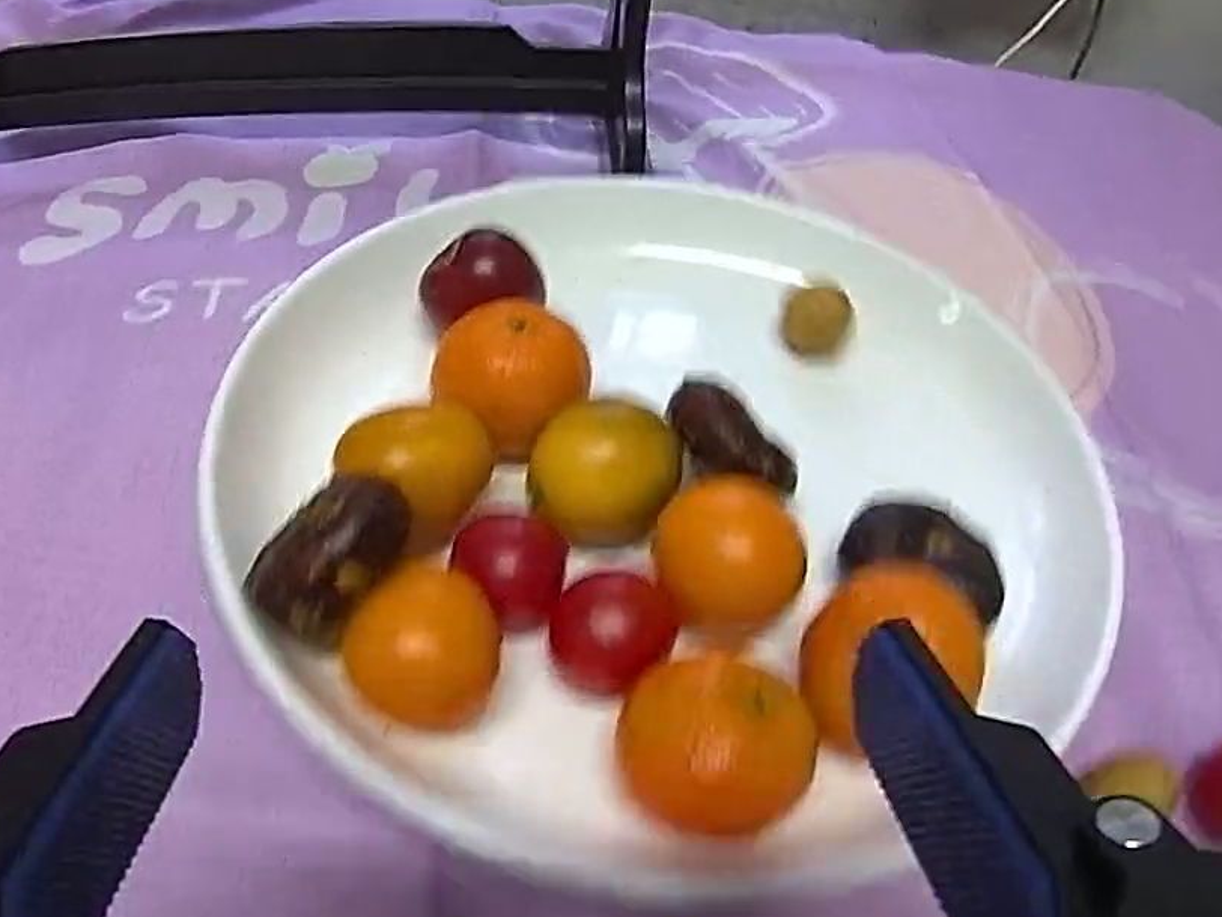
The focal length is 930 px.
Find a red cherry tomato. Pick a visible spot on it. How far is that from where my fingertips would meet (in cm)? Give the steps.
Where the fingertips would meet: pixel (521, 632), depth ≈ 13.1 cm
Red cherry tomato: pixel (516, 556), depth ≈ 21.6 cm
Ahead = object depth − fingertip depth = 21.6 − 13.1 = 8.5 cm
Right of the fingertips ≈ -0.1 cm
Down from the fingertips ≈ 0.4 cm
Straight-line distance = √(ahead² + right² + down²) = √(8.5² + (-0.1)² + 0.4²) = 8.5 cm
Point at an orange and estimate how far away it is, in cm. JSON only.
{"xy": [708, 740], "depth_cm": 17.3}
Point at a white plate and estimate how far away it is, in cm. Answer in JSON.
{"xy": [933, 399], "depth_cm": 28.8}
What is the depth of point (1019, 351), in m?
0.277
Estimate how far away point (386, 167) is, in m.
0.385
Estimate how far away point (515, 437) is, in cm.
25.0
